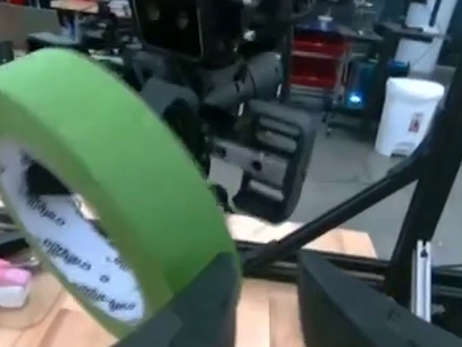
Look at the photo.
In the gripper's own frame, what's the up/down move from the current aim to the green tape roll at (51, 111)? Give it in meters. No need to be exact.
up by 0.04 m
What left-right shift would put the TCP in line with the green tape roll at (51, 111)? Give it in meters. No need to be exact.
left by 0.06 m
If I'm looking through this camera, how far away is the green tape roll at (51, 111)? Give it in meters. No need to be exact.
0.11 m
